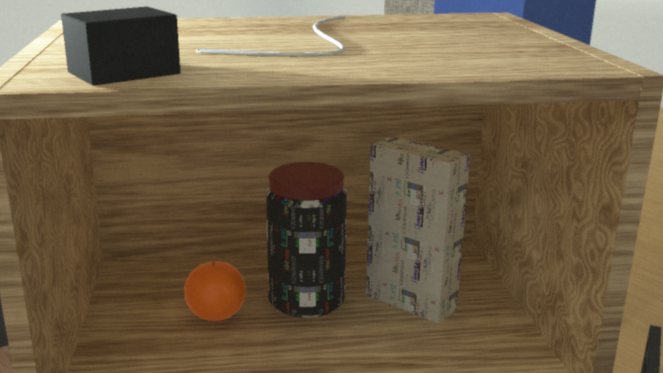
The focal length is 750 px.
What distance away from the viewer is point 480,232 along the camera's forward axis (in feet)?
2.988

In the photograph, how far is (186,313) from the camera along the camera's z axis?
0.767 meters

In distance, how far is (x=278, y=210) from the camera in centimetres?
72.6

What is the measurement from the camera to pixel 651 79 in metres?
0.549

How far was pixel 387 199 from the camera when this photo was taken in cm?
75.3

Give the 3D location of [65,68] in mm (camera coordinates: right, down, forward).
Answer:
(-202, -89, 565)

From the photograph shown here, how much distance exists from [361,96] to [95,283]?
446 millimetres

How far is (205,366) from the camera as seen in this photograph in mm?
681

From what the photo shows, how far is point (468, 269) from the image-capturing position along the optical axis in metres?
0.869

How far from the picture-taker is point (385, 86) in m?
0.523

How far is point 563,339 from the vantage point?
0.692 meters

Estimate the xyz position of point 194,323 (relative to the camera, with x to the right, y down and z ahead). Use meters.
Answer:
(-0.137, 0.137, 0.750)

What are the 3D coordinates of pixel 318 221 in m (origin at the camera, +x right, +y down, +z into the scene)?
(-0.013, 0.033, 0.721)
